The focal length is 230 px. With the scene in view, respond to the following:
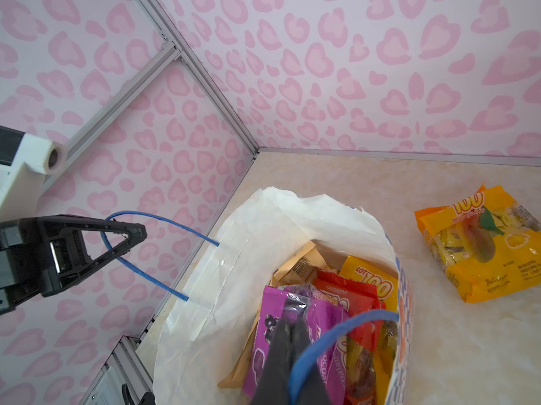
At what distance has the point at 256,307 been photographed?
0.360 meters

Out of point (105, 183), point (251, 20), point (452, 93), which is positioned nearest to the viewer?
point (452, 93)

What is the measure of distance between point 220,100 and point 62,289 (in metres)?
0.699

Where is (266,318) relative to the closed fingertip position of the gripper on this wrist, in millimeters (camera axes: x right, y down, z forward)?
(-11, 97, 216)

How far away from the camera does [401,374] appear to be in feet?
0.589

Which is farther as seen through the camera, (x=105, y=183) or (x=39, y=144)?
(x=105, y=183)

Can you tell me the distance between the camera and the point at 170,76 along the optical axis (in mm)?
702

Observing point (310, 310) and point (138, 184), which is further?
point (138, 184)

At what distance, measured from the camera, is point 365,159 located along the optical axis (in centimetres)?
59.9

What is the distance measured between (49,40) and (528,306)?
0.992 m

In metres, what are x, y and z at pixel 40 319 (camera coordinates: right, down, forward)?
(-0.547, 0.263, 0.589)

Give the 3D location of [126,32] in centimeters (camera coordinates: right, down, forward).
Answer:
(-36.2, -40.5, 61.2)

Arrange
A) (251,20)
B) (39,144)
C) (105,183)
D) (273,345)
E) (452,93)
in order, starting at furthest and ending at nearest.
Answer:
(105,183), (251,20), (452,93), (39,144), (273,345)

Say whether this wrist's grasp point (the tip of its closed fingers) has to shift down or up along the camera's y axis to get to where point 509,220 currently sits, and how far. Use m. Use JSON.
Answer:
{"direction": "up", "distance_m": 0.025}

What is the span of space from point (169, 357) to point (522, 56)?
625 millimetres

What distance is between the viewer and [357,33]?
0.419 metres

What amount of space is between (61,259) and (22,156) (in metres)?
0.091

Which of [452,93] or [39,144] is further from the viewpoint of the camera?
[452,93]

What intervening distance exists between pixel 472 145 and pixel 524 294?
0.954 ft

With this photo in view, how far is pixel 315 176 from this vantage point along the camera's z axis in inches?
26.05

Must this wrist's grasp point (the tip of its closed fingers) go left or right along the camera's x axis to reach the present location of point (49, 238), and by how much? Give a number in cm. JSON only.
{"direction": "left", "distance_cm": 20.3}

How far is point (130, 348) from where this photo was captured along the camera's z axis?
680mm

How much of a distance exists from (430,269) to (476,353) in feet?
0.411

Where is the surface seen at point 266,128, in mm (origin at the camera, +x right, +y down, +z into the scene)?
(-10, -245, 813)

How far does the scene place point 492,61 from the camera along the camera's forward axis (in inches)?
13.28

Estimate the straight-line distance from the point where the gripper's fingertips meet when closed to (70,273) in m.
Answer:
0.233

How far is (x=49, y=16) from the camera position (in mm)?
521
